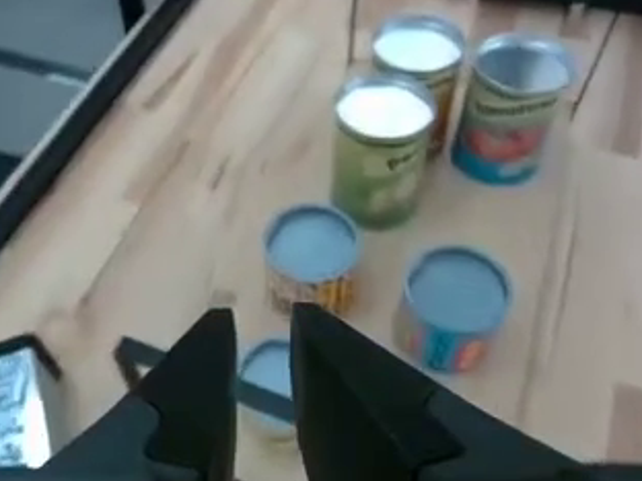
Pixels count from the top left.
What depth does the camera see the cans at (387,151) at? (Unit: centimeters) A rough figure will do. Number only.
46
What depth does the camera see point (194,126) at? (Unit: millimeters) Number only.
653
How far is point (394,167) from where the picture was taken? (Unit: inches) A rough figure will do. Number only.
19
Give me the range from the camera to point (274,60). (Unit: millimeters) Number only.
717
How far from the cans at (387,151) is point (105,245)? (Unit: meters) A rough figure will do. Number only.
0.26
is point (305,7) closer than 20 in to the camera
no
